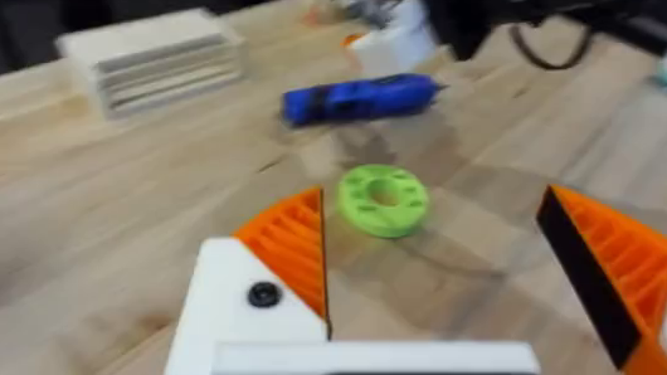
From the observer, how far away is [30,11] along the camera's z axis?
2.342 meters

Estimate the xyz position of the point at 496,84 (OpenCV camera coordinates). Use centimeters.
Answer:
(23.9, -15.1, 67.7)

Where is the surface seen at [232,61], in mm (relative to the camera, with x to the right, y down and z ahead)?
(-130, -162, 583)

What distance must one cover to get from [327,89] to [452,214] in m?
0.200

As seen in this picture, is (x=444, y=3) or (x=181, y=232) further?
(x=181, y=232)

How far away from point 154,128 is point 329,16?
1.192 feet

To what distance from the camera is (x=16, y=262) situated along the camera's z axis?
372 millimetres

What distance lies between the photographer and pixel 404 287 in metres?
0.405

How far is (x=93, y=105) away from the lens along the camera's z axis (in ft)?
1.717

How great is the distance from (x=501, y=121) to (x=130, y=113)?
46.3 cm

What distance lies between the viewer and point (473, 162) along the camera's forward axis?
53.9cm

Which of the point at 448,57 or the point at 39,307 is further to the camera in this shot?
the point at 448,57

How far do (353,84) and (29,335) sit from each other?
1.300 feet

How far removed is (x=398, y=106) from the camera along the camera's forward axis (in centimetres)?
56.3

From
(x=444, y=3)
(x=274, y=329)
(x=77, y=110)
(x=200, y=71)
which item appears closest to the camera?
(x=274, y=329)

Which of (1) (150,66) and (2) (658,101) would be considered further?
(2) (658,101)

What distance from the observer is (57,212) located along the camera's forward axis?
41.2cm

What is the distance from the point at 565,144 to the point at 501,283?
265 millimetres

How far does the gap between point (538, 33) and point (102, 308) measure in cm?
81.8

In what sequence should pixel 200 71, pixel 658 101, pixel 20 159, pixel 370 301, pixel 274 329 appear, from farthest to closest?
1. pixel 658 101
2. pixel 200 71
3. pixel 20 159
4. pixel 370 301
5. pixel 274 329

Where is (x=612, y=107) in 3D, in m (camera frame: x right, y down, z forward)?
(0.408, -0.117, 0.676)

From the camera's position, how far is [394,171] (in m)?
0.484

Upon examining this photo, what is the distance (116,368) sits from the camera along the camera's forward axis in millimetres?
326
